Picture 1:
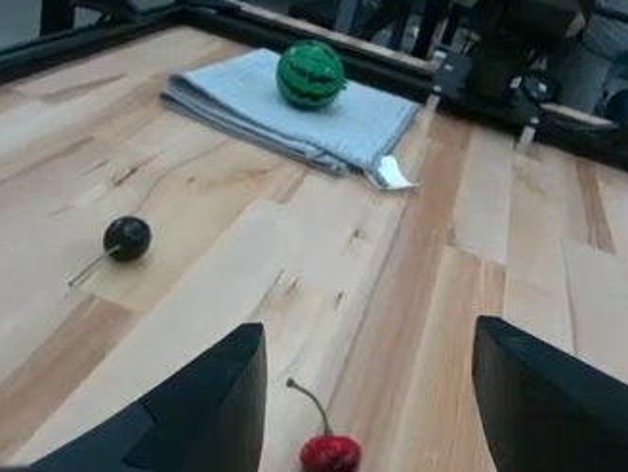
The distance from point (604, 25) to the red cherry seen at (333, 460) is 1999 mm.
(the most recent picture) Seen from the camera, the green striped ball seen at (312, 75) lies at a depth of 536 mm.
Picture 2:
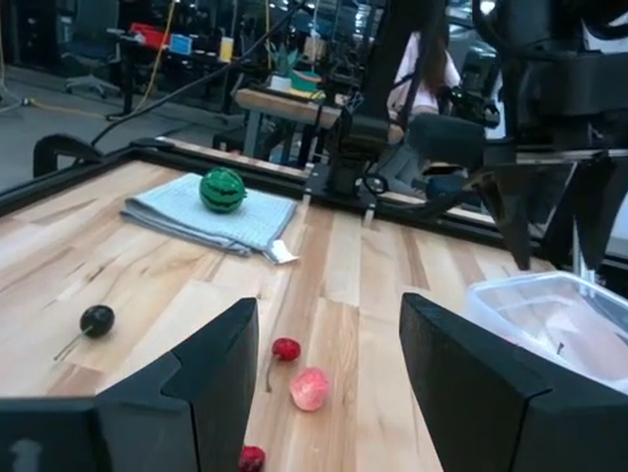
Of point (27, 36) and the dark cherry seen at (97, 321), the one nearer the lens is the dark cherry seen at (97, 321).
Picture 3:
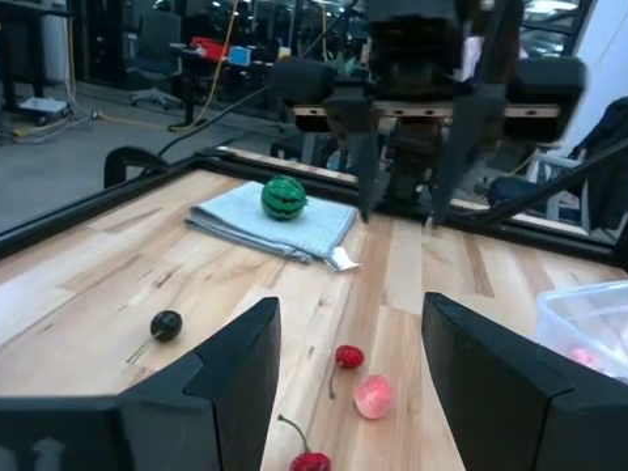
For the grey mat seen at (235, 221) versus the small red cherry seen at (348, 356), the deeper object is the grey mat.
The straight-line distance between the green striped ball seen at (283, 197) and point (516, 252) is 368 mm.
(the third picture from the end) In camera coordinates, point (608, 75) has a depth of 2016 mm.
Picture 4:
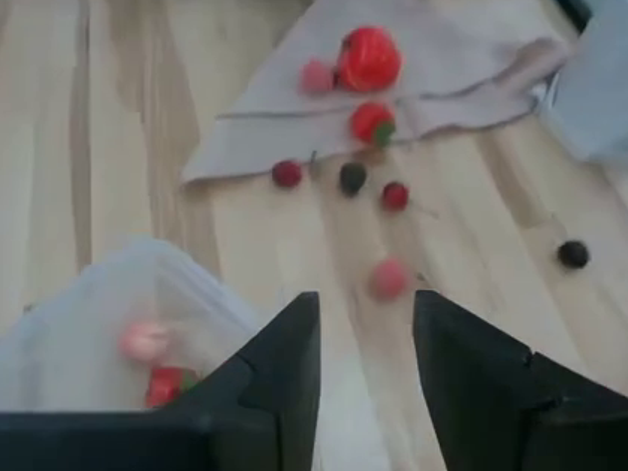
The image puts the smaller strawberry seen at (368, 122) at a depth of 434 mm.
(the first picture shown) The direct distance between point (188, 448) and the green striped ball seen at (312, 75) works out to 500 mm.
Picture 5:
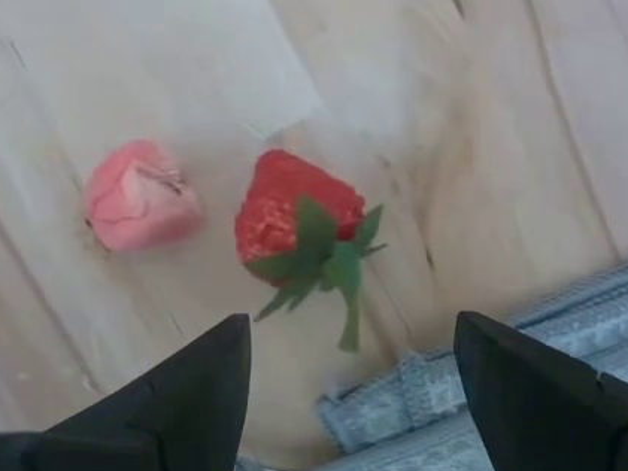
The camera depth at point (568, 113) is 138 mm.
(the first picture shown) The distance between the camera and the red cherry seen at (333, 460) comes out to 239 mm.
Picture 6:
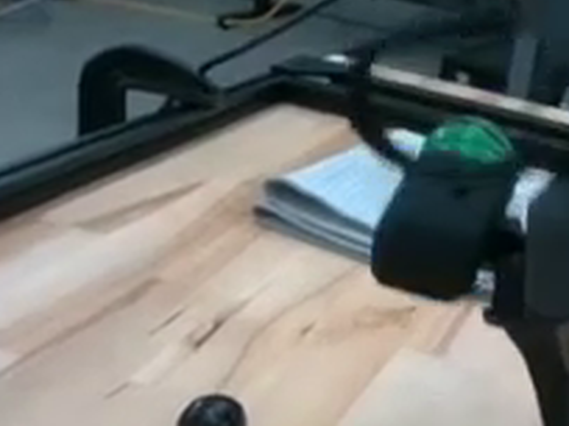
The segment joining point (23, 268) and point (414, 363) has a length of 195 mm.
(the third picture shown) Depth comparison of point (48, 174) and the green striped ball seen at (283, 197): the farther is point (48, 174).
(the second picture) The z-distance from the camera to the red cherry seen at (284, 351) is 339 mm.
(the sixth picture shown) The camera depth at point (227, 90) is 726 mm.
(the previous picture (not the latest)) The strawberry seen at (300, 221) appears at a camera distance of 109 mm.
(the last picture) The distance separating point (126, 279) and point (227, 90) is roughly 283 mm.
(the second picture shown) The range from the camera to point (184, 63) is 3636 mm.
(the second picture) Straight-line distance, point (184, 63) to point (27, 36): 1933 mm.
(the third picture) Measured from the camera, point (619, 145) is 611 mm away.
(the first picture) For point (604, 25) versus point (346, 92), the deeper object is point (604, 25).
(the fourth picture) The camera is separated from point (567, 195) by 469 mm.
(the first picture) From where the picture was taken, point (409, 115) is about 612 mm away.
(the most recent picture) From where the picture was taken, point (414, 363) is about 414 mm away.
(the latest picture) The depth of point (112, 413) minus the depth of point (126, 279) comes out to -106 mm.
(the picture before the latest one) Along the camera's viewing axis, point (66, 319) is 139 mm out.
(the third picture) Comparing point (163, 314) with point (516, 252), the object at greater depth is point (516, 252).
